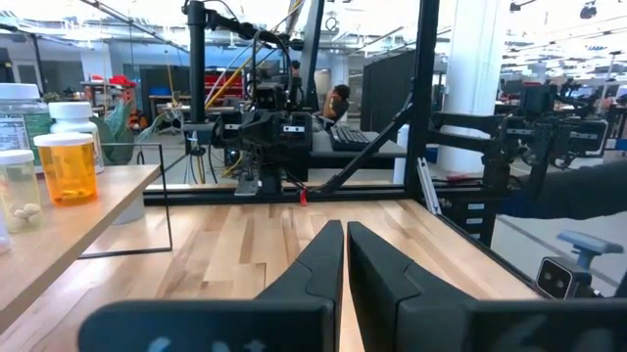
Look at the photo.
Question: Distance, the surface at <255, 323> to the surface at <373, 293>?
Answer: Around 0.042m

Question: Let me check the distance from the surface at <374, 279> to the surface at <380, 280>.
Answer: Around 0.004m

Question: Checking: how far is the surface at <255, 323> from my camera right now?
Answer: Around 0.035m

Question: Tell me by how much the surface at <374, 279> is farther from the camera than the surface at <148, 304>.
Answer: Around 0.034m

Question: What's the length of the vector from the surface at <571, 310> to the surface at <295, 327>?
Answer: Around 0.031m

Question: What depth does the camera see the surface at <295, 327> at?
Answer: Around 0.035m

